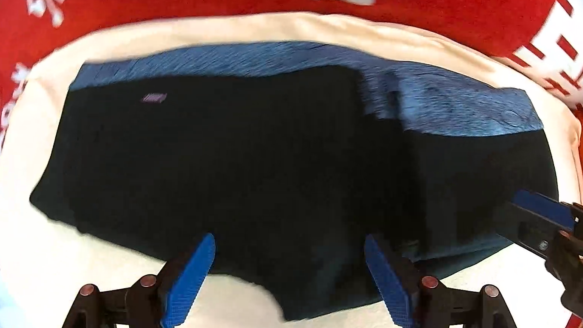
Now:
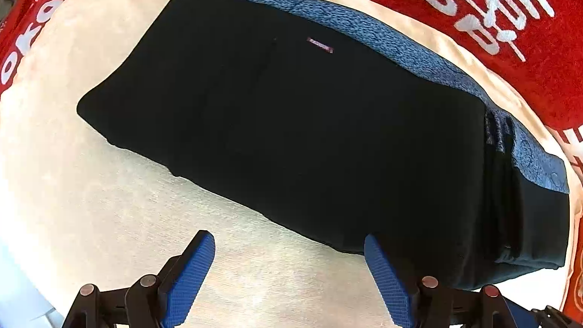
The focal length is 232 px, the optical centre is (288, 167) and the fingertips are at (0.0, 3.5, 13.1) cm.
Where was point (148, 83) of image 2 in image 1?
[62, 173]
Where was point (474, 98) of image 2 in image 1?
[331, 69]
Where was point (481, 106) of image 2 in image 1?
[345, 74]
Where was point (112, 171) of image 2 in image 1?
[60, 239]
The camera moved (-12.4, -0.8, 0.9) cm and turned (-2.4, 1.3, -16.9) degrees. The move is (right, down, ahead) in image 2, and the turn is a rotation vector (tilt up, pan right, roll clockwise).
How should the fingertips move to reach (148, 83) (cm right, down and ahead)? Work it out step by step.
Same point in image 1: (62, 173)
Lens distortion: too large to triangulate
Depth by eye ~ 15.4 cm
Right of the camera ~ -11.4 cm
Down from the camera ~ -6.8 cm
Offset = (right, down, depth) - fingertips = (-11.4, -6.8, 15.4) - (0.0, 3.5, 13.1) = (-11.4, -10.3, 2.3) cm
Between the fingers? no
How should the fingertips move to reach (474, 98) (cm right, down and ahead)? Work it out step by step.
Same point in image 1: (331, 69)
Lens distortion: too large to triangulate
Depth by eye ~ 16.6 cm
Right of the camera ~ 18.2 cm
Down from the camera ~ -6.8 cm
Offset = (right, down, depth) - fingertips = (18.2, -6.8, 16.6) - (0.0, 3.5, 13.1) = (18.2, -10.3, 3.5) cm
Between the fingers? no
